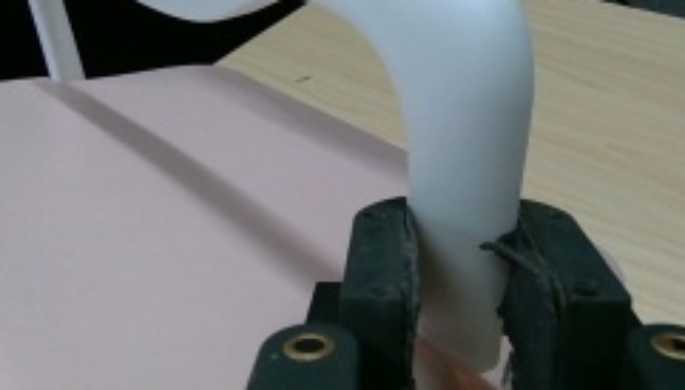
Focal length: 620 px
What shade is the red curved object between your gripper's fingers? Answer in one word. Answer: White
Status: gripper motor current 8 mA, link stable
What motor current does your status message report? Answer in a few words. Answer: 8 mA
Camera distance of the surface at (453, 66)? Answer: 3.2 inches
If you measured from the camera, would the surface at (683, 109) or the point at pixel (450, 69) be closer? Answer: the point at pixel (450, 69)
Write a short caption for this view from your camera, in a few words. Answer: Gripper around a smooth curved object
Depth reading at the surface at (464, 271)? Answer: 3.7 inches
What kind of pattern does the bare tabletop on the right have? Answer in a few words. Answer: Light wood grain
